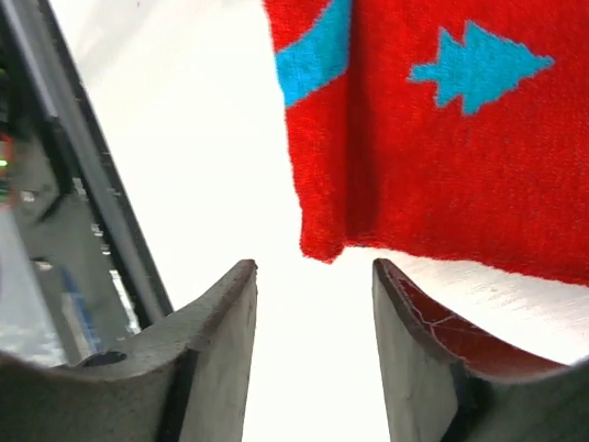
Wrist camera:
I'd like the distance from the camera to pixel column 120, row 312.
326 mm.

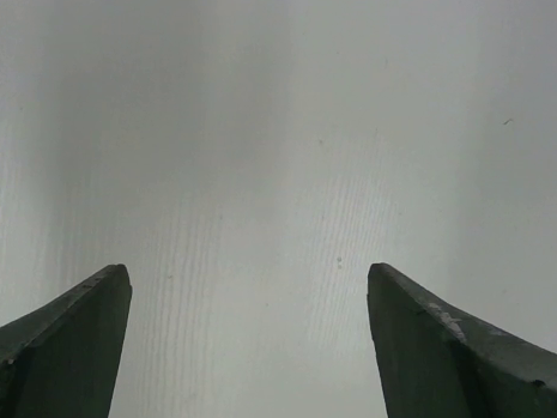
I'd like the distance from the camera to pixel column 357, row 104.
348 mm.

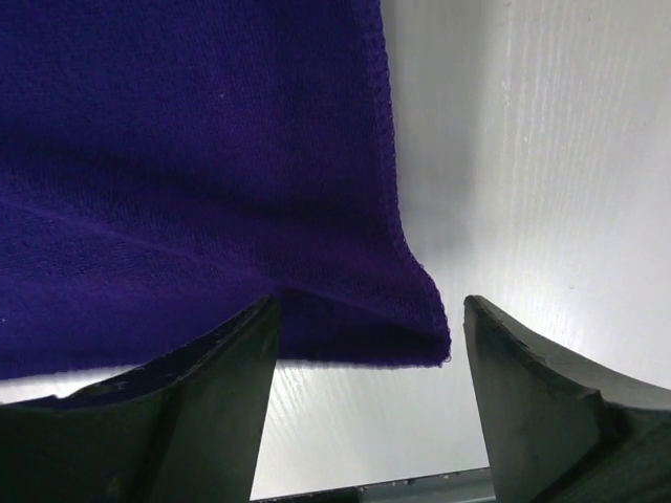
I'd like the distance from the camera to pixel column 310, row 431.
236 mm.

